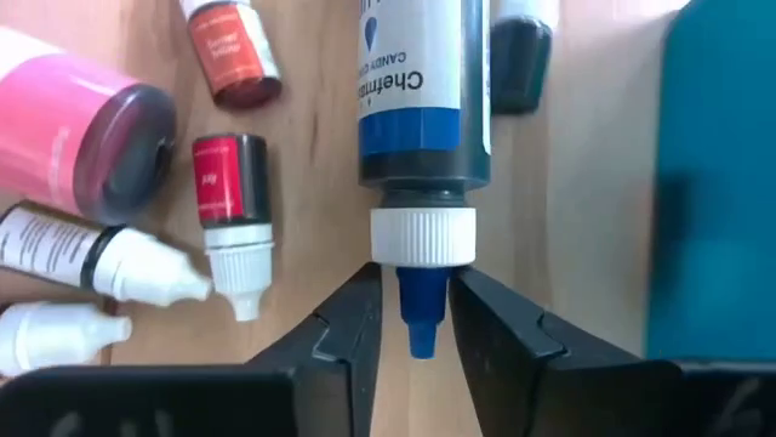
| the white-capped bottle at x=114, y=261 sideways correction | 7.6 centimetres to the left |
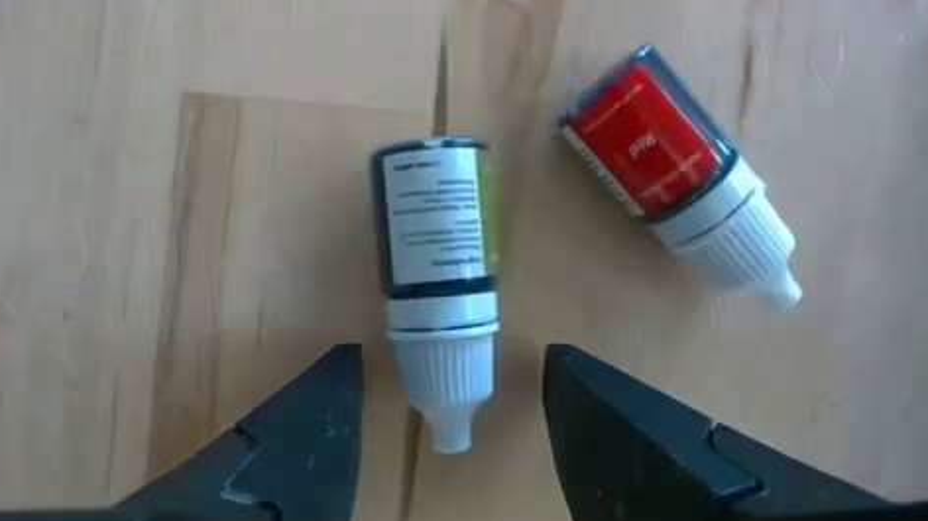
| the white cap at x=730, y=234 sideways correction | 3.9 centimetres to the right |
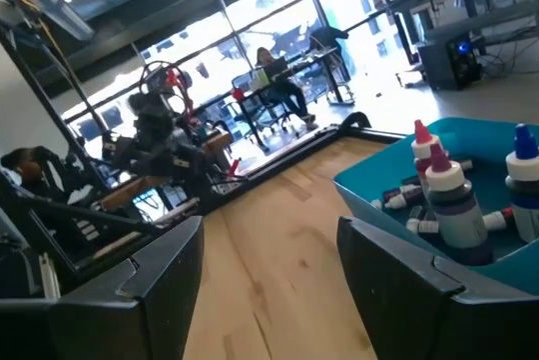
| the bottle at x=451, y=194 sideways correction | 16.0 centimetres to the right |
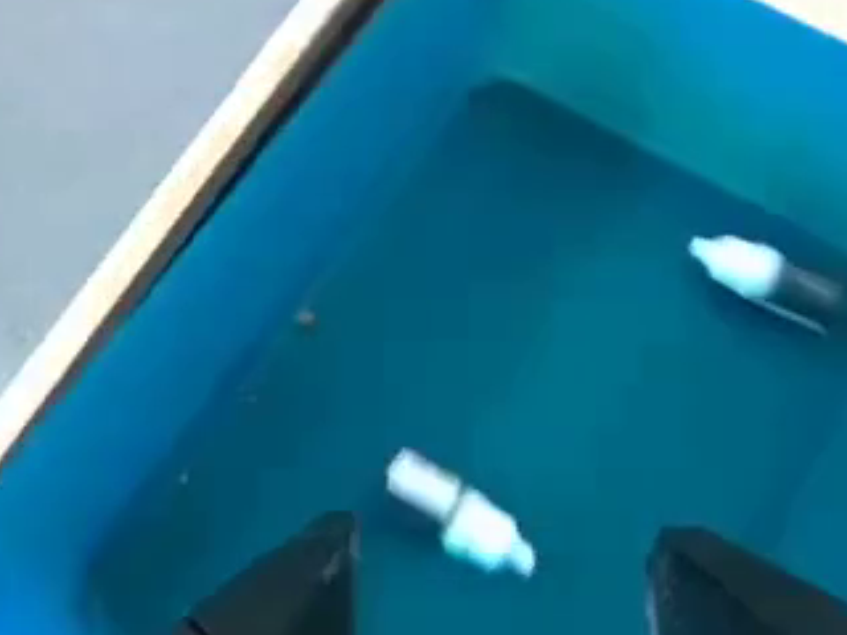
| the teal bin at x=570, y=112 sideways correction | 3.9 centimetres to the right |
